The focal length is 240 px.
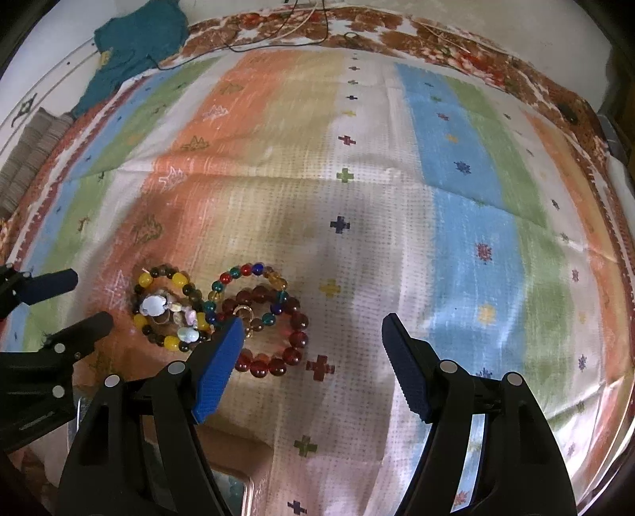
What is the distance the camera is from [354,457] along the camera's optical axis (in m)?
0.12

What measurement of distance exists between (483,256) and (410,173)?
110 mm

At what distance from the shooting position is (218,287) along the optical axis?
17.9 centimetres

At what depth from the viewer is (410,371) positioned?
79 mm

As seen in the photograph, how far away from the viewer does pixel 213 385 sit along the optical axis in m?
0.07

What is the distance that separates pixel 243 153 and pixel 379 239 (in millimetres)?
170

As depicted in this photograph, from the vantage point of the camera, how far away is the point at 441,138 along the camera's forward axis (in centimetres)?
25.7

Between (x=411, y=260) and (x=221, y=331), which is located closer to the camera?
(x=221, y=331)

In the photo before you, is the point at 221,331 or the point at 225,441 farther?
the point at 225,441

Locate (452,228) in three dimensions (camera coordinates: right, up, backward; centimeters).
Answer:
(12.5, 2.9, -19.9)

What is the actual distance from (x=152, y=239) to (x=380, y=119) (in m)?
0.30

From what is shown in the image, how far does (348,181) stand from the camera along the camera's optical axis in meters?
0.22

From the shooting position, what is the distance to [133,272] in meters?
0.18

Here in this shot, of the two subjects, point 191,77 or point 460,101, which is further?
point 191,77

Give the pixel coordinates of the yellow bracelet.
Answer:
(145, 282)

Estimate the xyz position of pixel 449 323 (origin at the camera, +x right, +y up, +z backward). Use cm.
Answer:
(10.5, -5.1, -16.9)

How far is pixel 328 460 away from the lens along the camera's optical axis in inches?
4.80

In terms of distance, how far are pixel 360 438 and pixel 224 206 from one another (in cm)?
22.1

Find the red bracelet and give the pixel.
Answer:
(291, 341)
